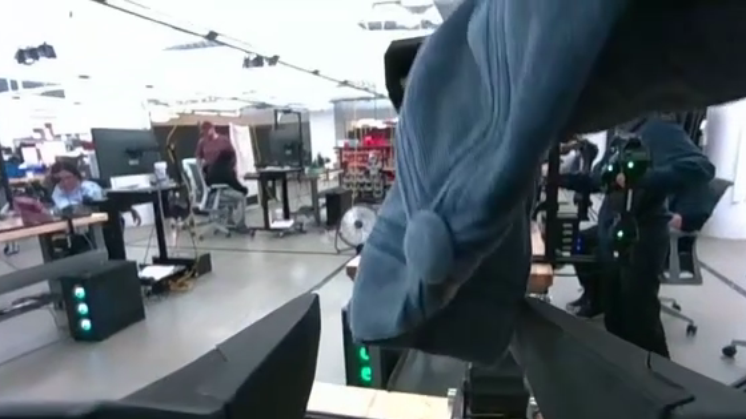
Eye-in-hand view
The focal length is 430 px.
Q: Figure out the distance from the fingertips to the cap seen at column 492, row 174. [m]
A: 0.040m.
